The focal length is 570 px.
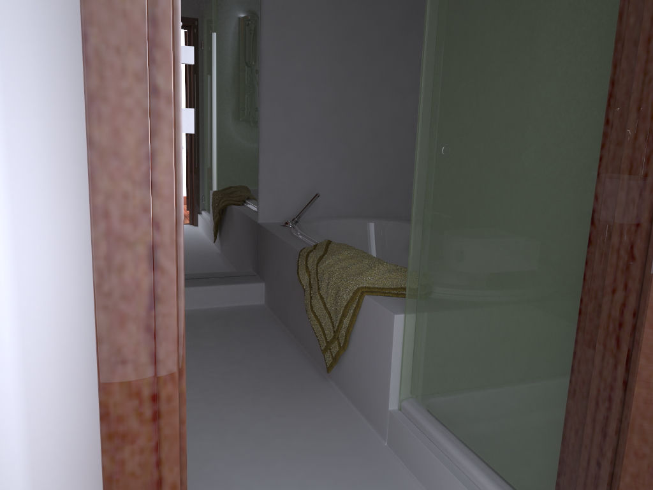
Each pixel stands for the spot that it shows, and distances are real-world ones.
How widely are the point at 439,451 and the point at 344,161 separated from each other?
7.26 feet

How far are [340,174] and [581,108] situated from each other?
2.44 m

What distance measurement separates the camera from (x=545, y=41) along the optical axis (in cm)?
122

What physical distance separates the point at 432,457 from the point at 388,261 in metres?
1.91

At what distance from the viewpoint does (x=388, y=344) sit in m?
1.84

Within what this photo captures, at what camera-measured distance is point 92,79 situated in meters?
0.52

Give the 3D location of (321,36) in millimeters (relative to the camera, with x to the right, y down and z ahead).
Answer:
(-28, -1223, 3312)

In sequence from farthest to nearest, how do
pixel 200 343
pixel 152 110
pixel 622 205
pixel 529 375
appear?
pixel 200 343
pixel 529 375
pixel 622 205
pixel 152 110

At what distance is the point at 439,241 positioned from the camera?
1.64 meters

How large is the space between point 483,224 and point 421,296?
0.39 metres

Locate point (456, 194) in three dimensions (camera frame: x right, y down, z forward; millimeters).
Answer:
(357, -139, 1548)

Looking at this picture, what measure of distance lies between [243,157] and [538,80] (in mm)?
2247

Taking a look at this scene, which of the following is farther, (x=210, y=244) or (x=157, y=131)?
(x=210, y=244)

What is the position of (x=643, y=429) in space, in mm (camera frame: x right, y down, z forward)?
(483, 280, 862)

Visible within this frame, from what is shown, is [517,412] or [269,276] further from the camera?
[269,276]

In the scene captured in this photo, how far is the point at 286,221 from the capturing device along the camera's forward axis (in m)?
3.31

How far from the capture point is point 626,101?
915 mm

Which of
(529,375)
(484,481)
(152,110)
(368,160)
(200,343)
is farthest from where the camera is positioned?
(368,160)

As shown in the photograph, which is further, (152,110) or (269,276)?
(269,276)

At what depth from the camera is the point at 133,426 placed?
23.6 inches

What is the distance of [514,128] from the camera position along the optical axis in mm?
1320

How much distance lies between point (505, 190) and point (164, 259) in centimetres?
99

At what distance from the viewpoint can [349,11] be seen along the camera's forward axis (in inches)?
132
